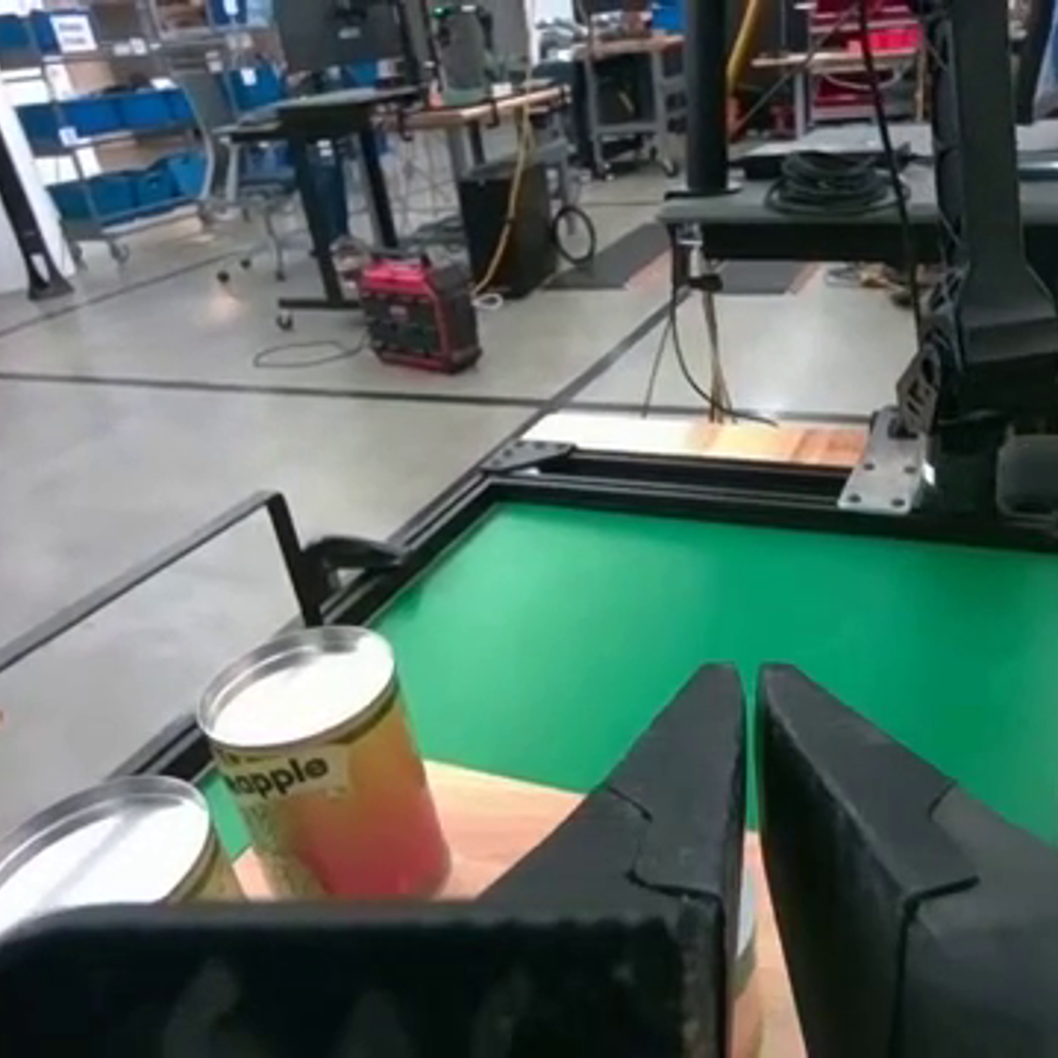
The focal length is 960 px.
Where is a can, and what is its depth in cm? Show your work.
Pixel: (304, 718)
Edge pixels: (233, 799), (414, 748)
Span in pixels = √((414 − 233)² + (799 − 748)²) = 188 px
True span ≈ 6.2 cm
Distance = focal length × true span ÷ span in pixels = 960 × 6.2 ÷ 188 = 31.7 cm
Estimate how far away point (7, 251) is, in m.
5.378
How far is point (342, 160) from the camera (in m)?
4.663
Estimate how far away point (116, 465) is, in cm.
328.1
